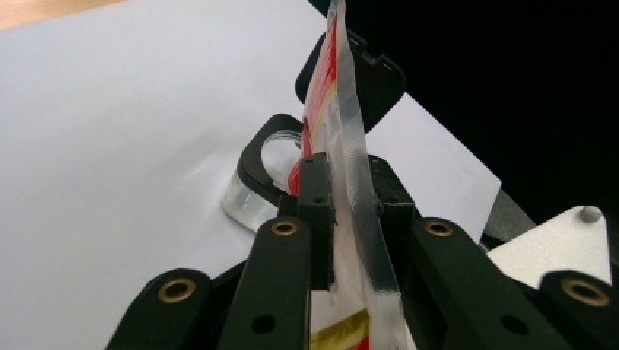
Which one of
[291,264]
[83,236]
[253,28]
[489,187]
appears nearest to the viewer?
[291,264]

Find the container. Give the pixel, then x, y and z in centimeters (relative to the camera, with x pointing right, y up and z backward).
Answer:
(250, 199), at (-4.7, -1.9, -25.3)

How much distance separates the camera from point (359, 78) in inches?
8.86

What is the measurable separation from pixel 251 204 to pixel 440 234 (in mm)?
201

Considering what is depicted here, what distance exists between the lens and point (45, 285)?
0.708ft

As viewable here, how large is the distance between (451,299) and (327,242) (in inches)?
1.40

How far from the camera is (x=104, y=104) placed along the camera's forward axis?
0.292 metres

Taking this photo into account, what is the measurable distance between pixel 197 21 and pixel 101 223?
0.268 meters

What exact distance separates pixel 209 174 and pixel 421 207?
25.5cm

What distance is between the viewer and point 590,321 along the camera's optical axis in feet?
0.179

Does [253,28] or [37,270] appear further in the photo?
[253,28]

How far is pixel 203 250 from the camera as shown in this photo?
0.269 m

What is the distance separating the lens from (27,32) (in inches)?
11.56

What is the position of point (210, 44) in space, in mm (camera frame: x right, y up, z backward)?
(-118, 157, -378)

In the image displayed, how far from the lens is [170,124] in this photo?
30.9 cm

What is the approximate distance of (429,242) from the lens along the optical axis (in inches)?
2.75

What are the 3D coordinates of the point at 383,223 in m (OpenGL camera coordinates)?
(0.020, -0.013, -0.084)

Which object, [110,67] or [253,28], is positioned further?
[253,28]
